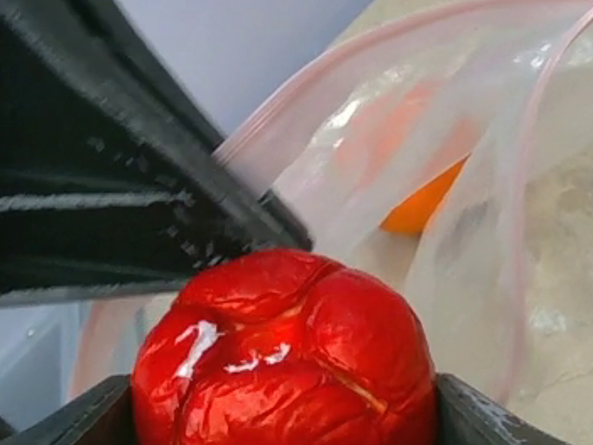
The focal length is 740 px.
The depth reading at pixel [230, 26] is 577mm.
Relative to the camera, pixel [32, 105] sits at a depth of 145mm.
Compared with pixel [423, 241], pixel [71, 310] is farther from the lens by 261mm.
